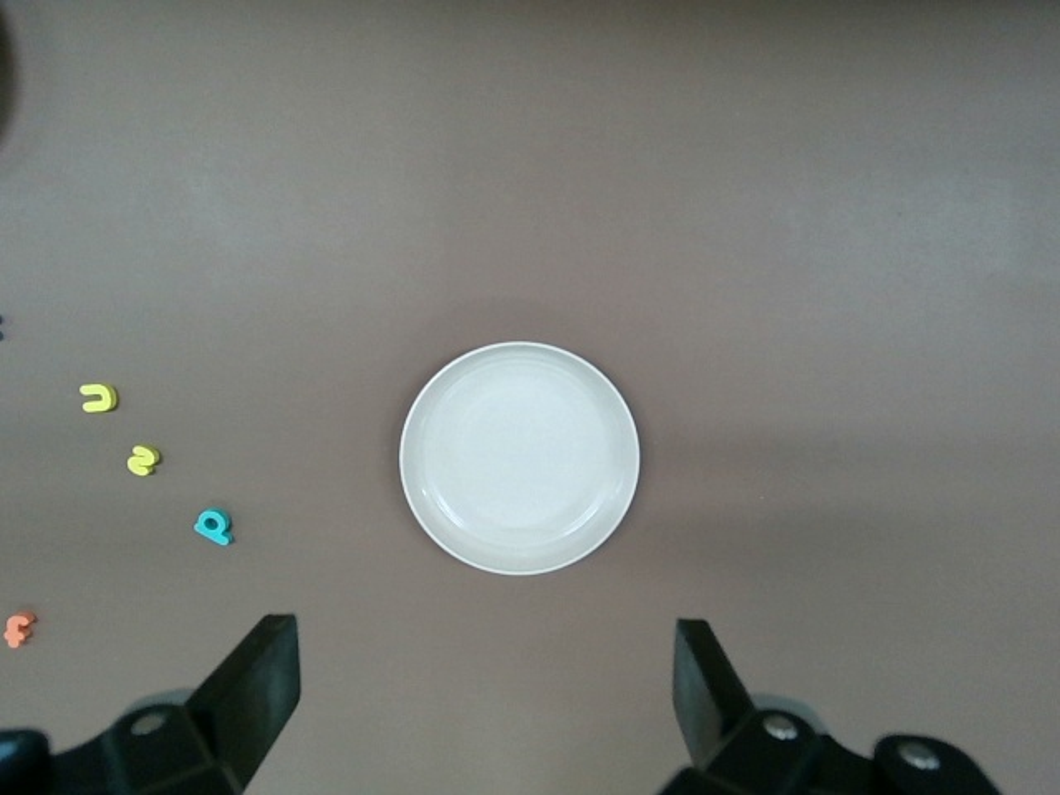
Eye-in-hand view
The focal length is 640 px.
<question>How broad is the plate? Tell me briefly.</question>
<answer>In reality, the plate is 20 cm wide.</answer>
